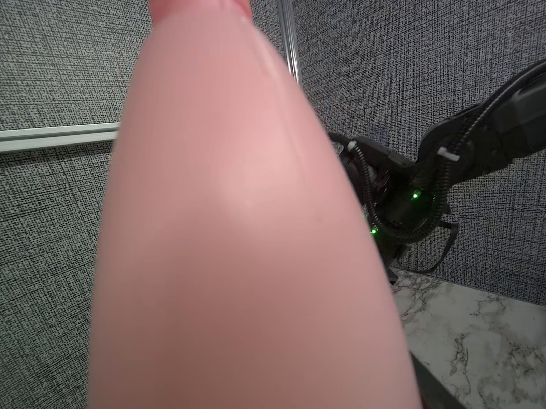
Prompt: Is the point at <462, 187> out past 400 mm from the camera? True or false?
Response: true

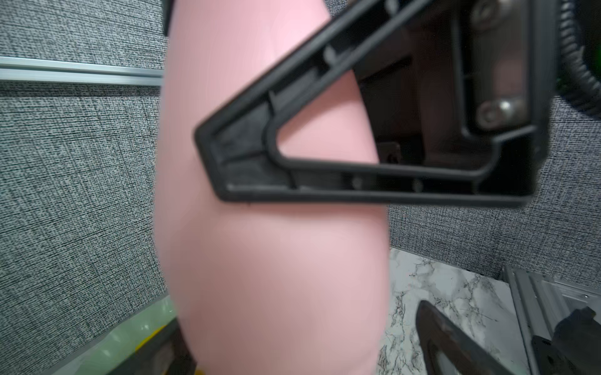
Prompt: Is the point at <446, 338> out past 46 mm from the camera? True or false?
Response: true

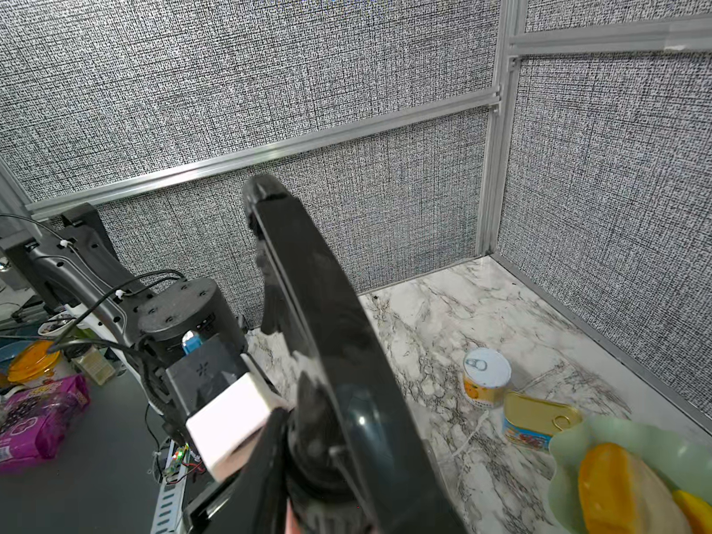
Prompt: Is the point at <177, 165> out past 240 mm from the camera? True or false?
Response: true

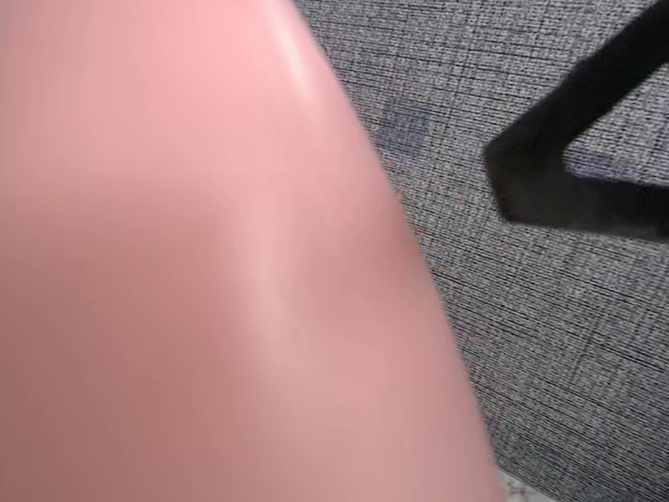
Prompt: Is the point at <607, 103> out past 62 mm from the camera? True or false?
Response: true

